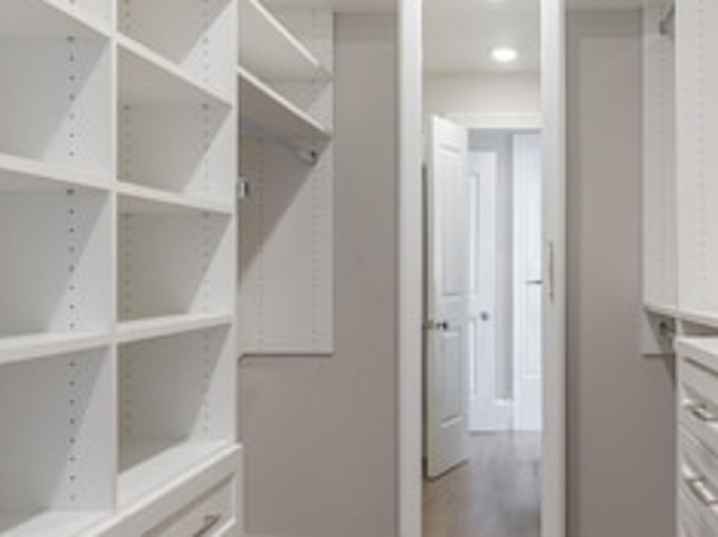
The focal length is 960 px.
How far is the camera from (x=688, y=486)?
1909 mm

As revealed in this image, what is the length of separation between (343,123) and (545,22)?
931 millimetres

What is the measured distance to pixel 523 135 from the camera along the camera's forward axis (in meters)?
3.23

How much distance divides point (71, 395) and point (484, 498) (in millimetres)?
1831

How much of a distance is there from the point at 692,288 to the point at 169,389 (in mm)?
1549

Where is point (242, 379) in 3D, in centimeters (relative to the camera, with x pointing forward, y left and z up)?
(385, 44, -44)

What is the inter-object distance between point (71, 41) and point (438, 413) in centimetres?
191

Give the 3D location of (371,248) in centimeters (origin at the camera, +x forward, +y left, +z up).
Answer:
(376, -6, 8)

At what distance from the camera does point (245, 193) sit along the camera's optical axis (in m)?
3.76

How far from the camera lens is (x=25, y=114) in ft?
5.86

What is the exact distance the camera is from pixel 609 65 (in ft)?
11.8

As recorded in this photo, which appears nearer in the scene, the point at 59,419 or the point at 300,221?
the point at 59,419

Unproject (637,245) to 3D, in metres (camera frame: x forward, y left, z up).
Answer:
(3.56, -1.07, 0.09)

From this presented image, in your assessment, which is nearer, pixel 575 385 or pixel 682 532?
pixel 682 532

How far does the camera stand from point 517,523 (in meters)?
3.25

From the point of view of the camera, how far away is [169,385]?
2502 mm

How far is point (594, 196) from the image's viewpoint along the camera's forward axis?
360cm

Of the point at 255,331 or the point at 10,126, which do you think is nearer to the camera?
the point at 10,126

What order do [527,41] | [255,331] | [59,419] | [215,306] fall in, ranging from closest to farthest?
[59,419] < [215,306] < [527,41] < [255,331]

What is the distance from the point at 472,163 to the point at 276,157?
89cm

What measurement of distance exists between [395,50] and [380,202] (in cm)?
60

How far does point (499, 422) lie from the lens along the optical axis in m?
3.24

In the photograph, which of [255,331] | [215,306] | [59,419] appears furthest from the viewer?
[255,331]
